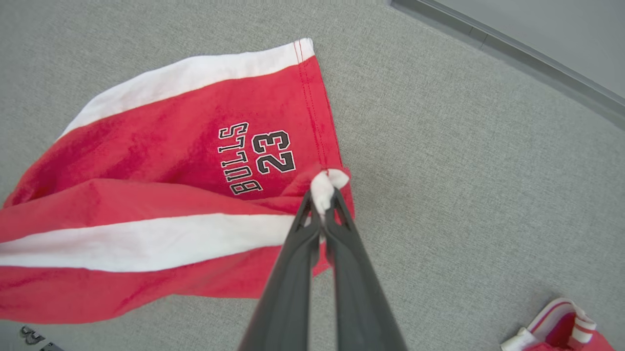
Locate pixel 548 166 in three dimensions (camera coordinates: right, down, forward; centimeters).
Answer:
(23.0, -0.6, 22.9)

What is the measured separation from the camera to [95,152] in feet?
0.68

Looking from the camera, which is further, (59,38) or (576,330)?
(59,38)

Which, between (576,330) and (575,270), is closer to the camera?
(576,330)

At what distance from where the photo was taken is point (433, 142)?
8.82 inches

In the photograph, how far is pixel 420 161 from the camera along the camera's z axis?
0.22m

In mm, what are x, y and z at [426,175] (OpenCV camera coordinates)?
(105, 3, 222)

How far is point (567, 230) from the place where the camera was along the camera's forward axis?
0.741 ft

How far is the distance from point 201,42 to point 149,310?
260 millimetres

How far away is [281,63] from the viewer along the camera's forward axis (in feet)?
0.71

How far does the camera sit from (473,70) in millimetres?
232

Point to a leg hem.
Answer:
(328, 184)

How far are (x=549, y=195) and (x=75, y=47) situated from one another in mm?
482

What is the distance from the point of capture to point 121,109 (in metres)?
0.21

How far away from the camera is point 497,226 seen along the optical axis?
8.78 inches

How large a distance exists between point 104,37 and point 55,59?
2.17 inches
